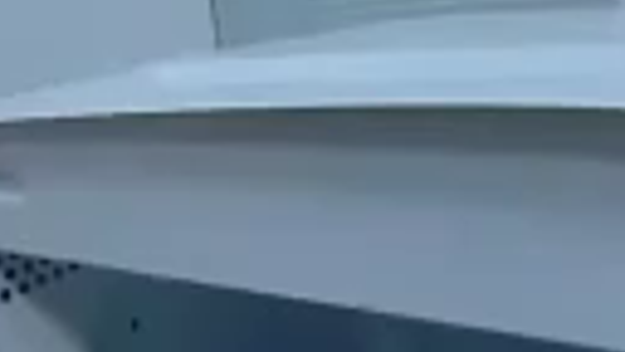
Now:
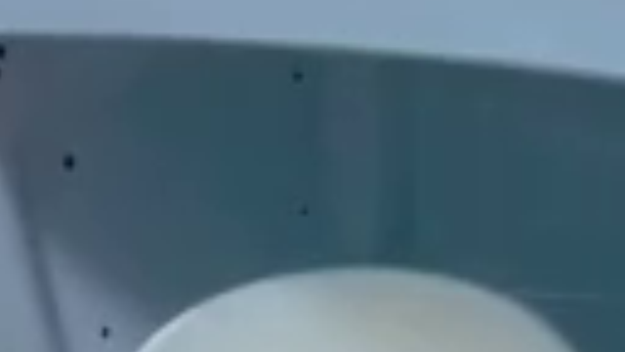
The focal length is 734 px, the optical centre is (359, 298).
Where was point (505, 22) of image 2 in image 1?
[516, 306]
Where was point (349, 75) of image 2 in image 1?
hidden
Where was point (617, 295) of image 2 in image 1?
out of view
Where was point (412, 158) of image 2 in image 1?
hidden
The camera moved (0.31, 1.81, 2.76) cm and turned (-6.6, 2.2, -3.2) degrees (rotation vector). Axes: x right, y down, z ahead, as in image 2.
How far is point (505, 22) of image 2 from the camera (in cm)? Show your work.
Match in image 1: (516, 306)
Lens distortion: too large to triangulate
Estimated depth ≈ 6.9 cm
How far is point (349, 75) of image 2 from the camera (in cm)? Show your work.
Match in image 1: hidden, so can't triangulate
Estimated depth ≈ 33.9 cm
